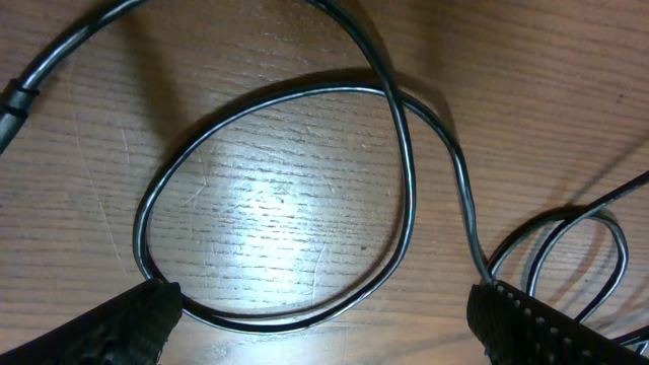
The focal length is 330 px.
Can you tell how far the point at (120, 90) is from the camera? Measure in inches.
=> 4.2 in
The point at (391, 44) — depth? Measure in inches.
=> 4.5 in
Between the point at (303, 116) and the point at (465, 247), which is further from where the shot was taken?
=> The point at (465, 247)
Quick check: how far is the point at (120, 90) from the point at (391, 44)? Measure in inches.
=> 3.6 in
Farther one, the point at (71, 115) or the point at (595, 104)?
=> The point at (595, 104)
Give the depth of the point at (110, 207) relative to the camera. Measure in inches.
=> 5.0 in
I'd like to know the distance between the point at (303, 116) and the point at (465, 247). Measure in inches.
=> 4.4 in
